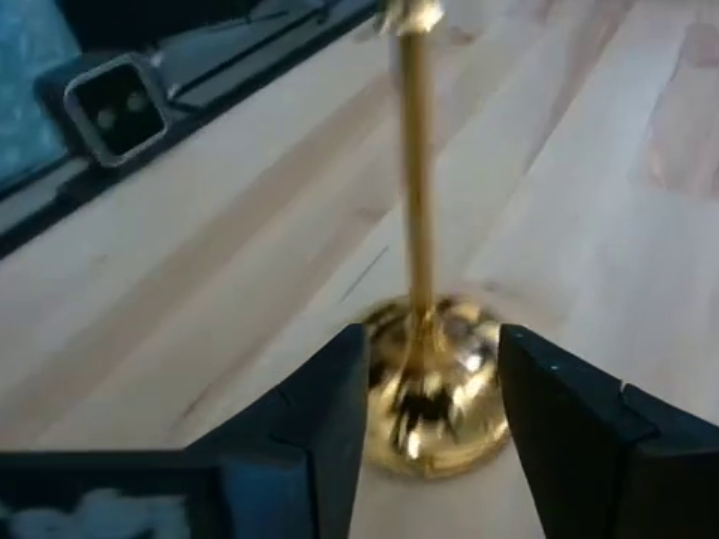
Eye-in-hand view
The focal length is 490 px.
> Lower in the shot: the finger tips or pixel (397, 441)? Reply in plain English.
In the shot, pixel (397, 441) appears lower than the finger tips.
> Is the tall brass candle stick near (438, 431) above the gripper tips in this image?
No.
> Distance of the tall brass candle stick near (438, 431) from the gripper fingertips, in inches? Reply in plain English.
The straight-line distance between the gripper tips and the tall brass candle stick near (438, 431) is 1.7 in.
